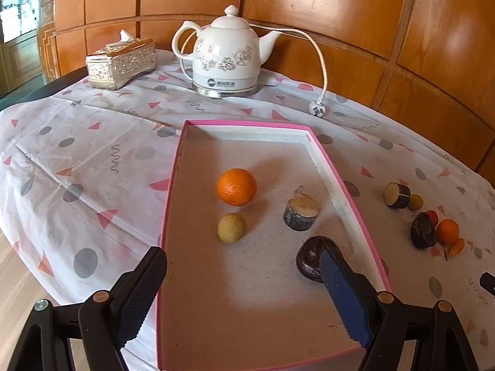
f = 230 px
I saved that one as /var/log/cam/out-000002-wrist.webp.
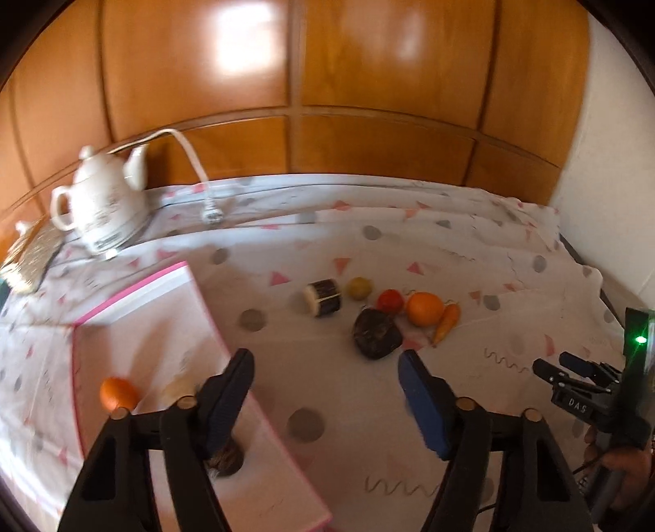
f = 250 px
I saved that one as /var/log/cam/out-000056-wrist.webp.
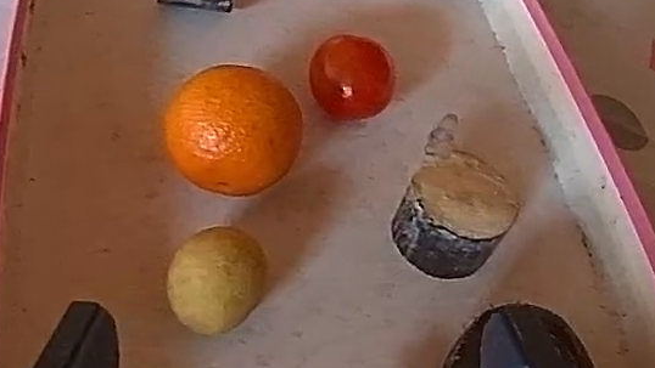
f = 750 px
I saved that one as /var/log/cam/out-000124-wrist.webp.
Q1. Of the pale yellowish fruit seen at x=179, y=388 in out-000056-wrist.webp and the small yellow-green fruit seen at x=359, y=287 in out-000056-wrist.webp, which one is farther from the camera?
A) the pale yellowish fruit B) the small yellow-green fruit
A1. B)

